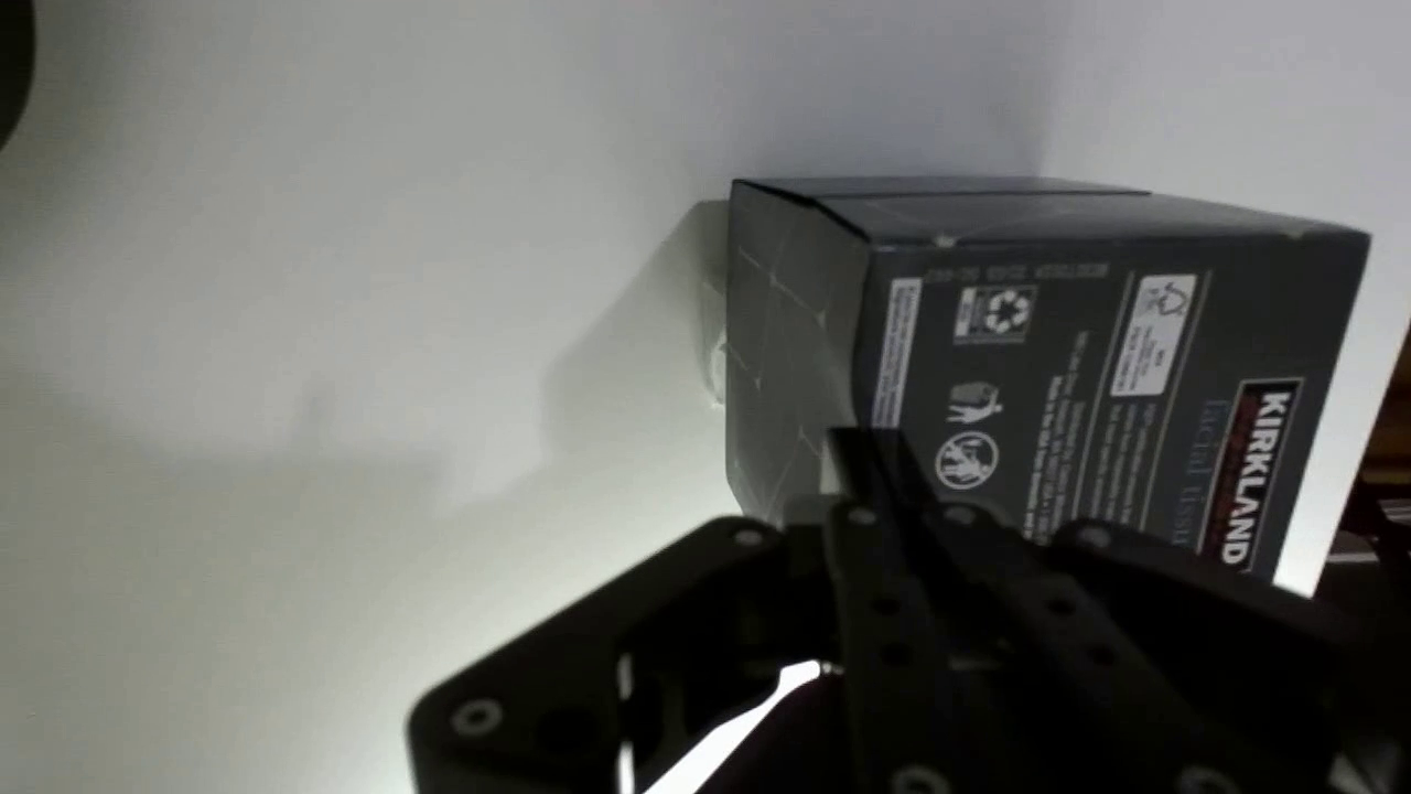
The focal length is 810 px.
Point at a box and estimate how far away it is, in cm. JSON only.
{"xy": [1069, 332], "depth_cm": 17.0}
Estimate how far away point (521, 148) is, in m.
0.283
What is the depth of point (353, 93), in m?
0.276
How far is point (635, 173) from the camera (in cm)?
28.7
